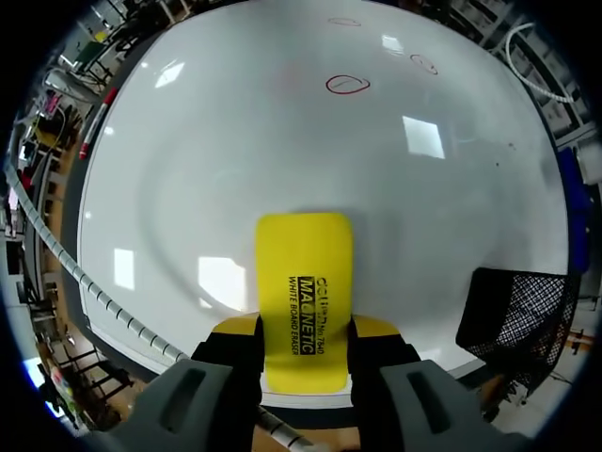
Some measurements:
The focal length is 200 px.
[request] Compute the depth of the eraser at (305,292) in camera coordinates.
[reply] roughly 0.091 meters
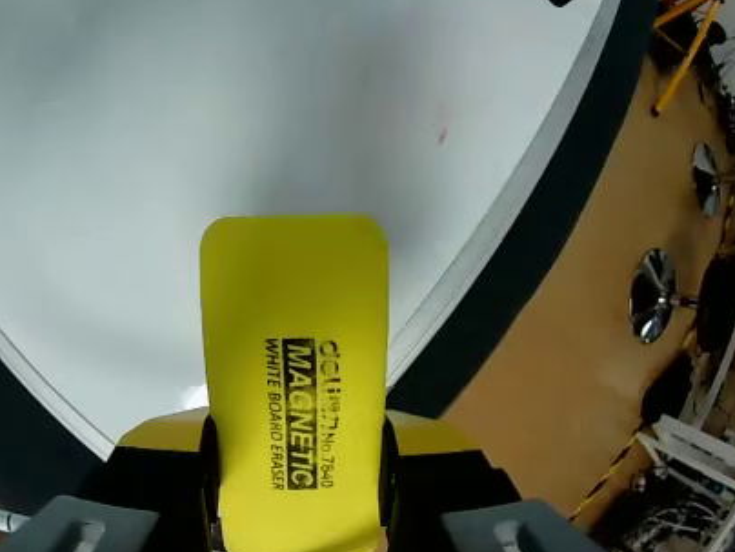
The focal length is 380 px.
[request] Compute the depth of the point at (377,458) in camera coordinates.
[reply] roughly 0.092 meters
